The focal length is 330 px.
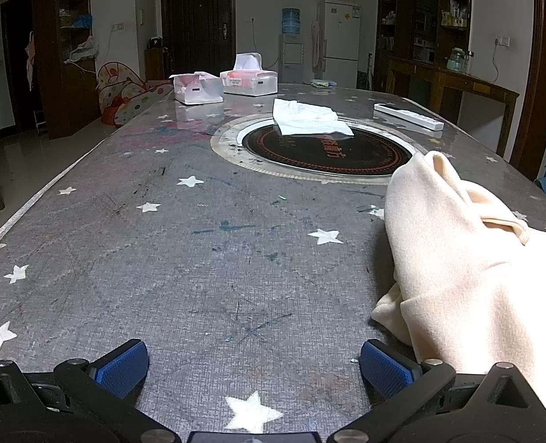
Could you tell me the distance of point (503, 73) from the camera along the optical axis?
1921mm

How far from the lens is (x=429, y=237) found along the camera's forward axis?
141 millimetres

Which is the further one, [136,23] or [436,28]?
[136,23]

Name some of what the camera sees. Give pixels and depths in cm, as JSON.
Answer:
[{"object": "round black hotplate", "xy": [324, 150], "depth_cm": 42.8}, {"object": "white power strip", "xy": [409, 116], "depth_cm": 61.2}, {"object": "white cloth", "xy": [308, 116], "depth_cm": 54.4}]

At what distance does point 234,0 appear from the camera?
390.1 centimetres

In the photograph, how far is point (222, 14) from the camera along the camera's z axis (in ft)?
13.115

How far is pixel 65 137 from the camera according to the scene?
298.6 centimetres

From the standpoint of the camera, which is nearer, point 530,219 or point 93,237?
point 93,237

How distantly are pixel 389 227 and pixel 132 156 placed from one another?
33.8 centimetres

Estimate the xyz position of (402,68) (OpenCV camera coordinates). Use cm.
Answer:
(99.6, -120.1, 222.5)

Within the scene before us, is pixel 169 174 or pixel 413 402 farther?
pixel 169 174

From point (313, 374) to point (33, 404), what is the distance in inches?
4.69

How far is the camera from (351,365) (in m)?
0.145

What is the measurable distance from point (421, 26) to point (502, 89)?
2.137 metres

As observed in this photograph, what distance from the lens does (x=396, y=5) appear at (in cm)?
352.1

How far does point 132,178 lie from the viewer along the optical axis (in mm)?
330

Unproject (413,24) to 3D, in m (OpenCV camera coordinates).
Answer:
(1.777, -2.546, 3.384)

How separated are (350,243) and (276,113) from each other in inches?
14.99
